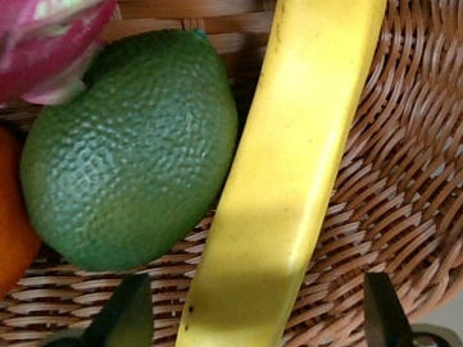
A ruler laid along the green fruit would read about 8.0 centimeters.
The real width of the green fruit is roughly 5.5 centimeters.
Relative to the camera, the green fruit sits at a depth of 14.8 centimeters.
The camera sees the banana at a depth of 15.9 centimeters.
